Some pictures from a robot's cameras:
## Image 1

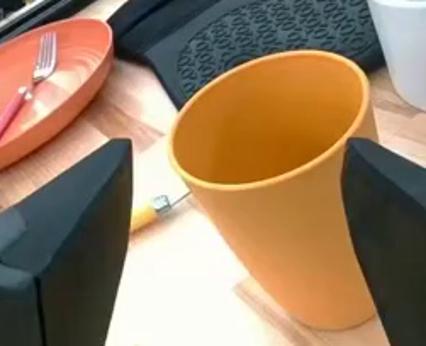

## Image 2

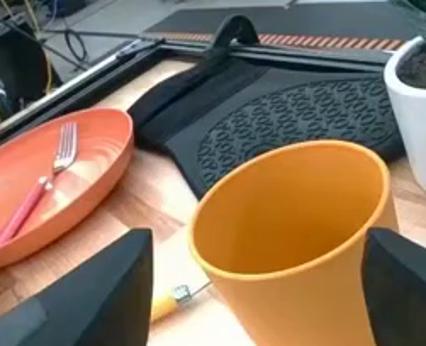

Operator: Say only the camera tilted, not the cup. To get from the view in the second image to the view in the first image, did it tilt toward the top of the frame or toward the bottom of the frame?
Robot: toward the bottom of the frame
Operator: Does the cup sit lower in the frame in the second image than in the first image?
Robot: yes
